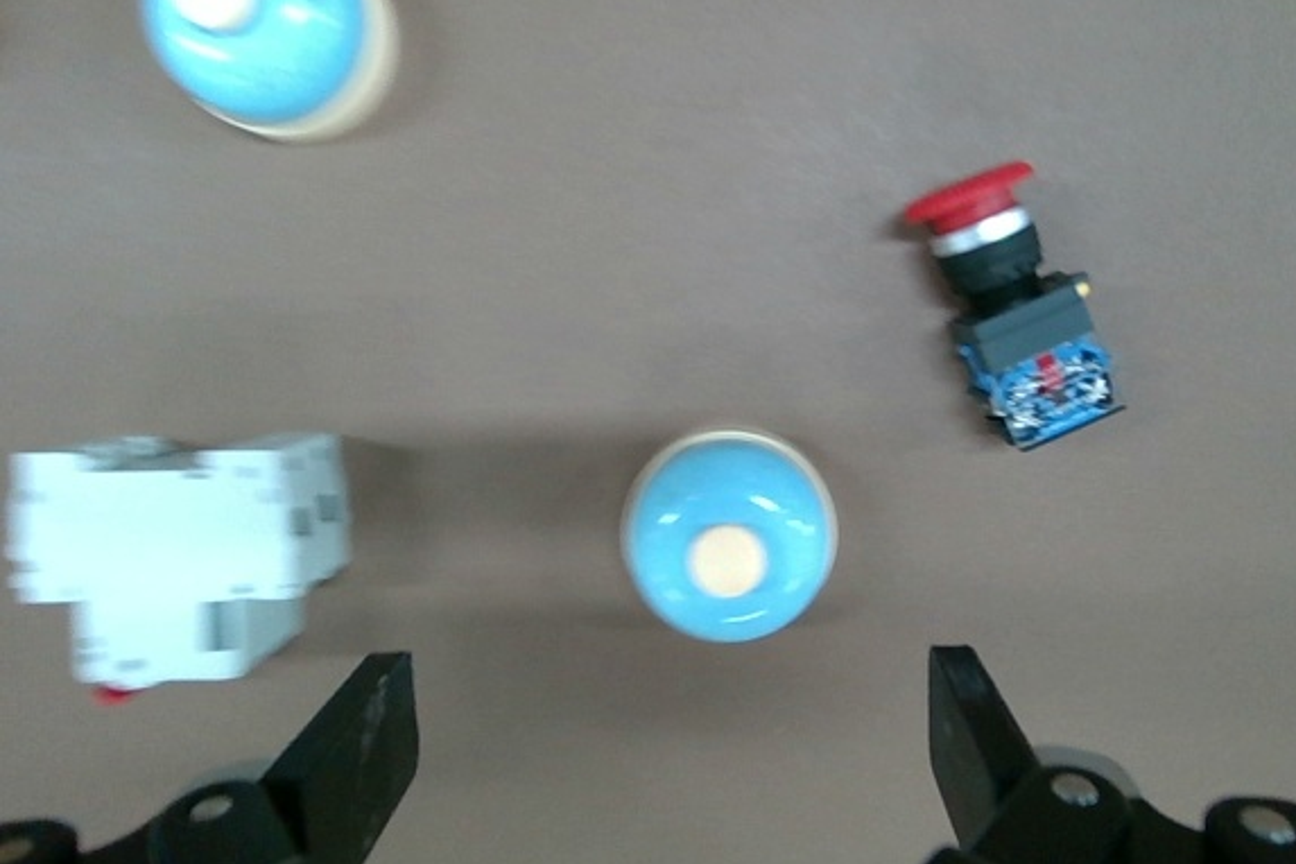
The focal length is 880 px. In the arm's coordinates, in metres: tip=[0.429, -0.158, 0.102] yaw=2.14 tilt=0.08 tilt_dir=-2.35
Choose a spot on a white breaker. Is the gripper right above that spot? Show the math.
White breaker: at (182, 557)
Spot straight below the gripper: (693, 550)
Offset right in the picture: about -0.143 m
Offset up in the picture: about -0.001 m
Picture right, in the arm's axes = (cos(yaw), sin(yaw)) = (cos(2.14), sin(2.14)) = (-0.539, 0.842)
Picture up, in the arm's axes = (-sin(yaw), cos(yaw)) = (-0.842, -0.539)
Move = offset right * picture right + offset up * picture up = -0.143 * (-0.539, 0.842) + (-0.001) * (-0.842, -0.539) = (0.078, -0.120) m
Target = tip + move = (0.429, -0.158) + (0.078, -0.120) = (0.507, -0.278) m
Distance to move = sqrt(0.078^2 + (-0.120)^2) = 0.143 m
Lined up (within 0.02 m)? 0.143 >= 0.02, so no
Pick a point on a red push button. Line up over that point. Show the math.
Red push button: at (1018, 310)
Spot straight below the gripper: (693, 550)
Offset right in the picture: about 0.091 m
Offset up in the picture: about 0.065 m
Picture right, in the arm's axes = (cos(yaw), sin(yaw)) = (cos(2.14), sin(2.14)) = (-0.539, 0.842)
Picture up, in the arm's axes = (-sin(yaw), cos(yaw)) = (-0.842, -0.539)
Move = offset right * picture right + offset up * picture up = 0.091 * (-0.539, 0.842) + 0.065 * (-0.842, -0.539) = (-0.104, 0.042) m
Target = tip + move = (0.429, -0.158) + (-0.104, 0.042) = (0.325, -0.116) m
Distance to move = sqrt((-0.104)^2 + 0.042^2) = 0.112 m
Lined up to begin with (within 0.02 m)? 0.112 >= 0.02, so no
